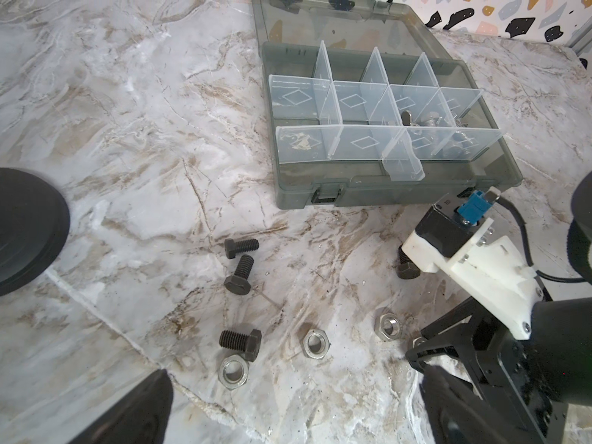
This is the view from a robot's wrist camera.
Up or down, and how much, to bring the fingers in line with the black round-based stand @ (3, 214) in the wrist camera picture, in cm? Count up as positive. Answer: 0.6
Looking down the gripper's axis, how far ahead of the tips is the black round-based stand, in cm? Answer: 14.1
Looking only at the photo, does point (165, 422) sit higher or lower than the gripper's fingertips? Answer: lower
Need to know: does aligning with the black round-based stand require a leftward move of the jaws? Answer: yes
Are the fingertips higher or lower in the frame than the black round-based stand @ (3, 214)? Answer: lower
